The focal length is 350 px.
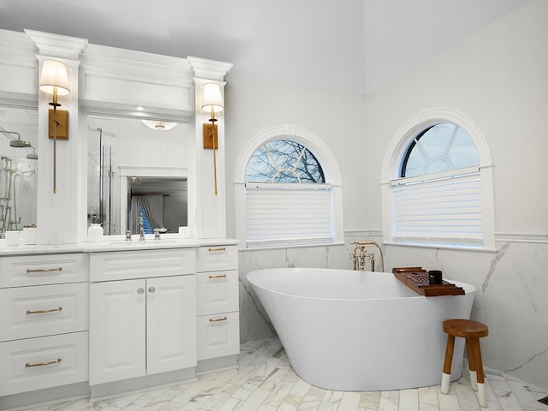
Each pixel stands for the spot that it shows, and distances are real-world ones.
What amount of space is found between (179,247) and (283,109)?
1790 mm

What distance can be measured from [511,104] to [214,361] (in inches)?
108

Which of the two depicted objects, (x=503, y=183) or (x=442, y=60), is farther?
(x=442, y=60)

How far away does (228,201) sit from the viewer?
3.17m

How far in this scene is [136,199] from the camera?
2795mm

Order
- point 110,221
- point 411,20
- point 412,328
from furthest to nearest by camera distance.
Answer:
1. point 411,20
2. point 110,221
3. point 412,328

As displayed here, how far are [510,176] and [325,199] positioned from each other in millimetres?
1661

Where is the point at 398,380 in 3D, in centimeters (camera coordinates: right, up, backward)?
(78, -110, -220)

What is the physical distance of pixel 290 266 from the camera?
3.38 m

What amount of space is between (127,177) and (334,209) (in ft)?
6.56

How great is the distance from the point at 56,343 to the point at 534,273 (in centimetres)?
301

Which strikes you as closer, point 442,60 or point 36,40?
point 36,40

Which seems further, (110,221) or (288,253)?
(288,253)

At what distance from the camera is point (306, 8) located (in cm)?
354

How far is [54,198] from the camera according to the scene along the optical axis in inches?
94.2

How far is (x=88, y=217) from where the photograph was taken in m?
2.66

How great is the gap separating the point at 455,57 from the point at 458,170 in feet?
2.96

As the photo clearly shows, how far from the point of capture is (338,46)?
372 cm

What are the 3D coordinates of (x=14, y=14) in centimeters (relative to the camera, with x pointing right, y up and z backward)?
(-191, 140, -258)

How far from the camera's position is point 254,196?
11.0 feet

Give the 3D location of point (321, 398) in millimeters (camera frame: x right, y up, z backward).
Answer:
(289, -1173, -2129)

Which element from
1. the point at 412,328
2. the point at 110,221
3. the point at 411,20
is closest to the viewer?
the point at 412,328

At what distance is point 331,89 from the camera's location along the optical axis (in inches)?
144
